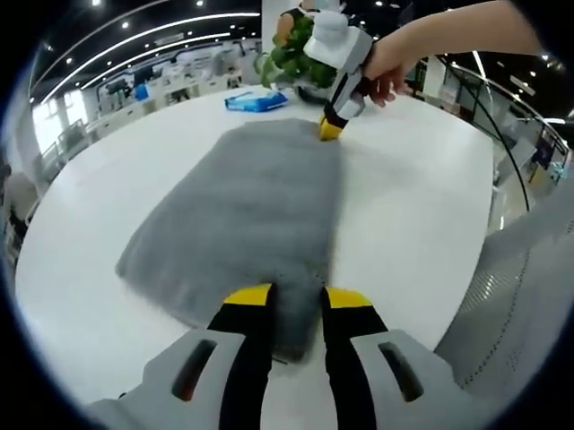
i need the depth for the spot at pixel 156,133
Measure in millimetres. 416 millimetres
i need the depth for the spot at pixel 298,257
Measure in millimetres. 143 millimetres
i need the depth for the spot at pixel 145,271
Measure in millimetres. 118 millimetres
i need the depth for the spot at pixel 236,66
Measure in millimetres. 2581 millimetres
